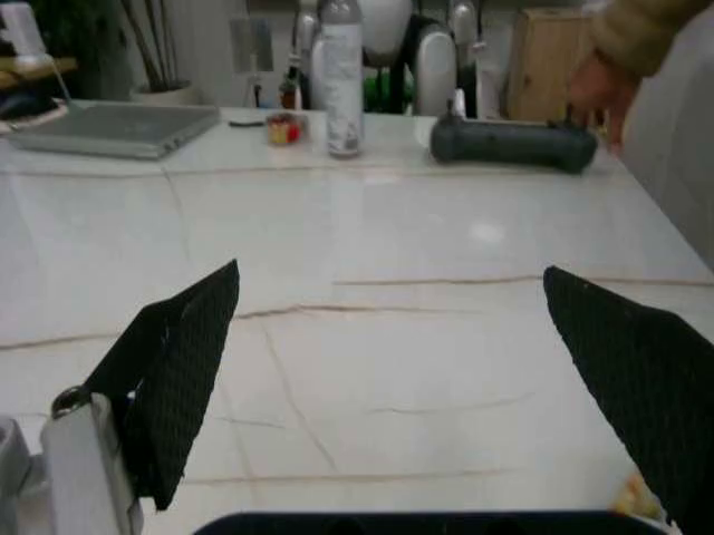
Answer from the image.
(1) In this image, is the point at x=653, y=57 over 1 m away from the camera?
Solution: No.
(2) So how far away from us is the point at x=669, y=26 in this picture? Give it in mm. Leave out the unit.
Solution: 427
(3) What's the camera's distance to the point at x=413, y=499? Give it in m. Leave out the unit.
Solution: 0.18
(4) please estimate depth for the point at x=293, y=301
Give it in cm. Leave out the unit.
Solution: 29
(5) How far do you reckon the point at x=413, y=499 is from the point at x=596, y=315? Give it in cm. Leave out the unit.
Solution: 12
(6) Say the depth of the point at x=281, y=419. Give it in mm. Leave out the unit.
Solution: 220
